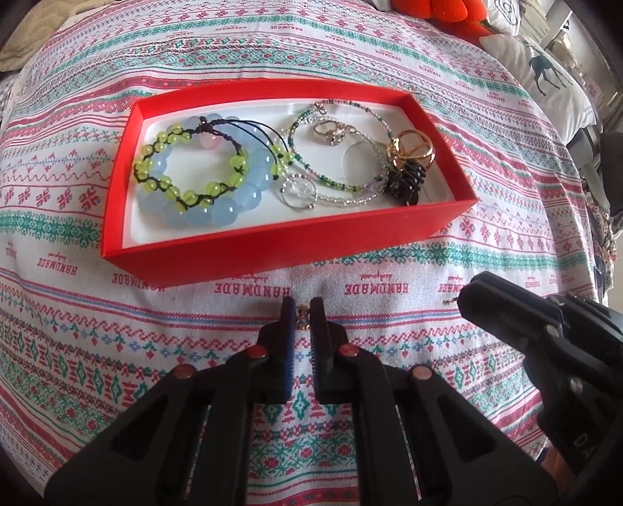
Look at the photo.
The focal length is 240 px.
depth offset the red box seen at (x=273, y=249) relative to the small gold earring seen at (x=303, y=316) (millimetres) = -27
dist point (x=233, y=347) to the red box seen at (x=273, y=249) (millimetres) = 58
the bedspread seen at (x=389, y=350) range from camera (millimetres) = 124
